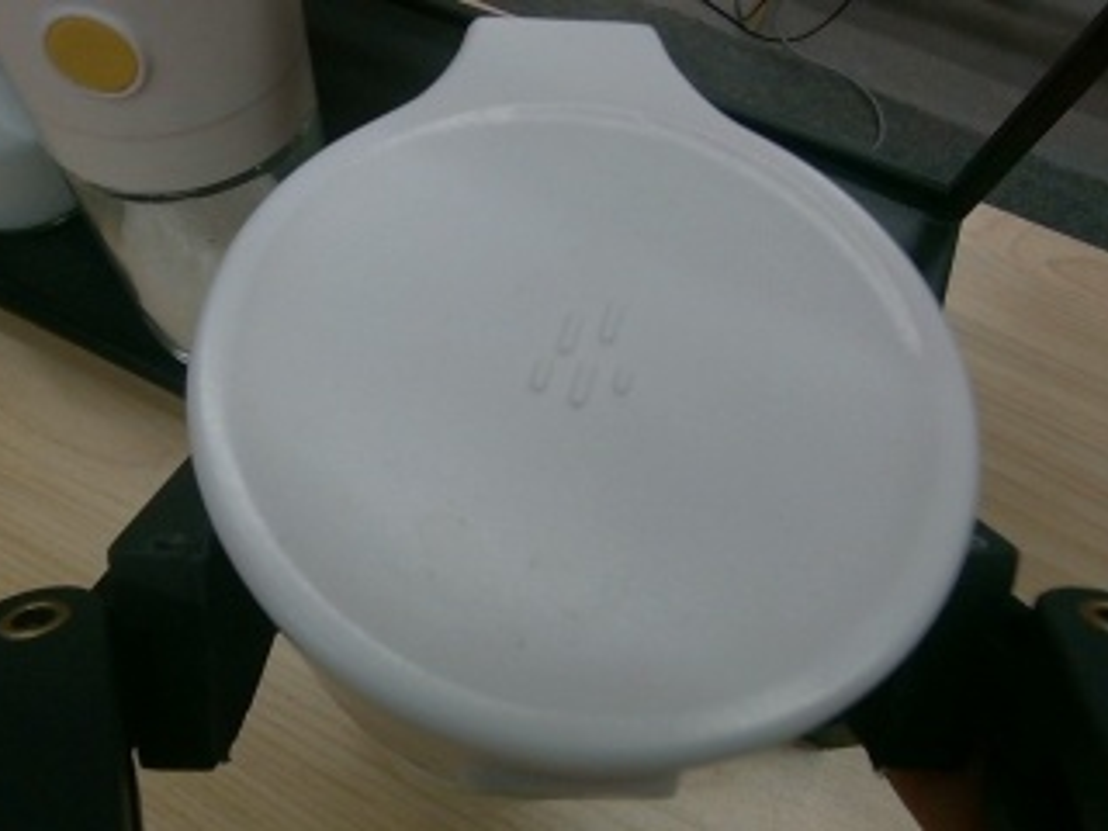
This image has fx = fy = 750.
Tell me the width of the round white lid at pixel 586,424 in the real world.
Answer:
I'd put it at 7.0 centimeters.
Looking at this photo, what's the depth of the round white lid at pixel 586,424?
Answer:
6.8 centimeters, roughly.
